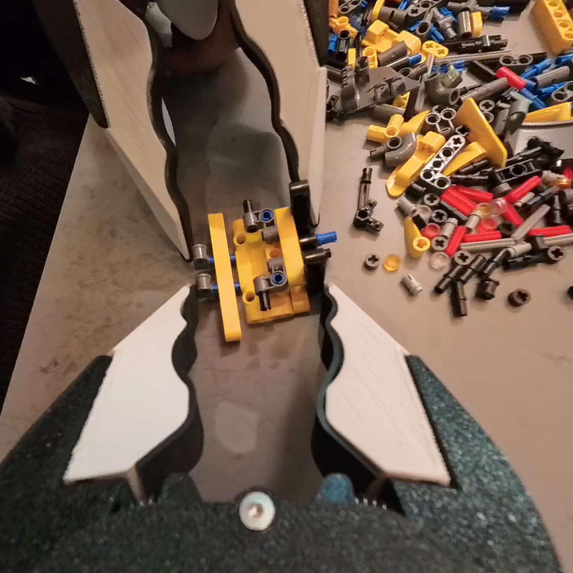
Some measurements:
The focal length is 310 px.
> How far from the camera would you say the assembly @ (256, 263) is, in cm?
Approx. 15.4 centimetres
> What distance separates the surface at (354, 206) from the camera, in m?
Approx. 0.174 metres
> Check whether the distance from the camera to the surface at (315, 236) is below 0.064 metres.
No
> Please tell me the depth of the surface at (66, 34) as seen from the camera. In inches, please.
Approx. 4.6 inches
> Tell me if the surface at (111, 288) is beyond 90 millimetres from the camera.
Yes
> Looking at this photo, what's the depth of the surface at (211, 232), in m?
Approx. 0.162 metres
